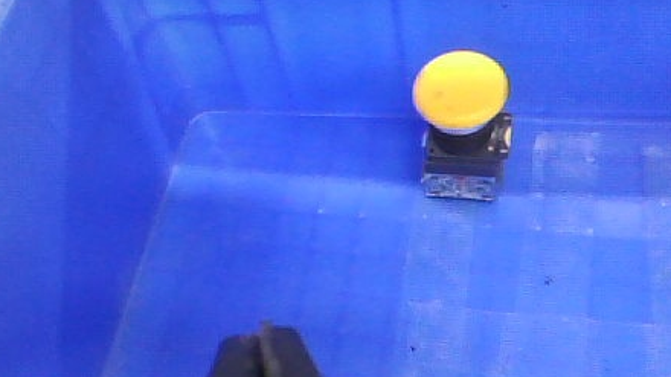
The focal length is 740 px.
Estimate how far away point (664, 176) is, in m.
0.340
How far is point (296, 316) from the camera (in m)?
0.342
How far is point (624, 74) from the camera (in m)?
0.329
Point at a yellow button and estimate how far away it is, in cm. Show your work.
Location: (462, 86)
Edge pixels: (414, 90), (508, 90)
Size in the image = 508 − 414 = 94 px
Actual size ≈ 3.7 cm
Depth = focal length × actual size / size in the image = 740 × 3.7 / 94 = 29.1 cm
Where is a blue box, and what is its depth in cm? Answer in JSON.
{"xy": [157, 156], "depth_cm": 39.7}
